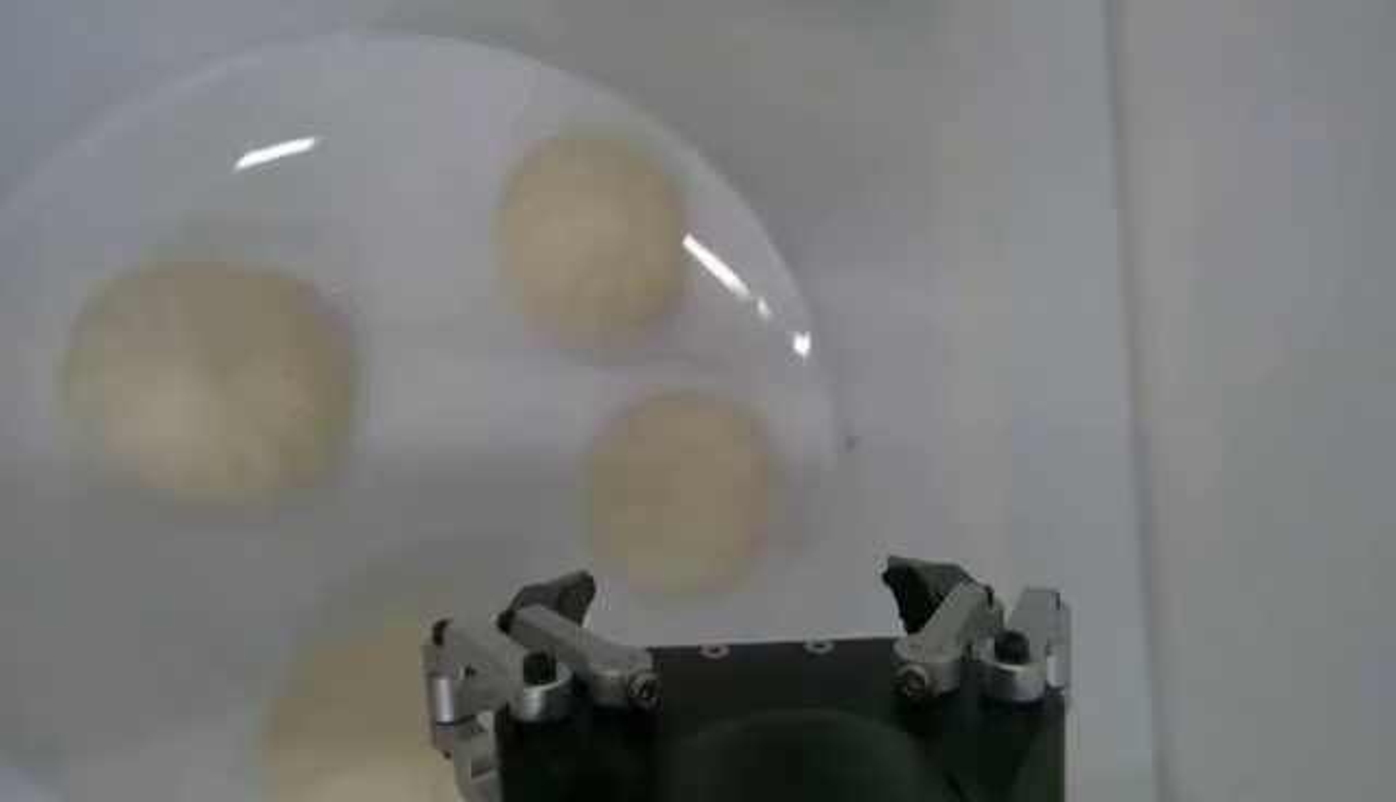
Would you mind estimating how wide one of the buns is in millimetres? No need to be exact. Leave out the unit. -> 87
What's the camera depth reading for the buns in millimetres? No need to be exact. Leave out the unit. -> 322
